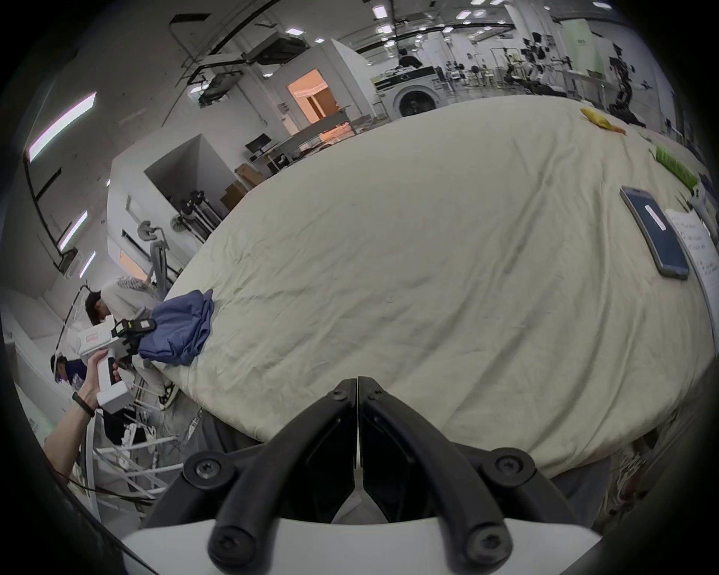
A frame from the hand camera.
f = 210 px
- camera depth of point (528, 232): 17.5 cm.
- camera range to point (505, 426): 10.2 cm.
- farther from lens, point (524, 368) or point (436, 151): Point (436, 151).
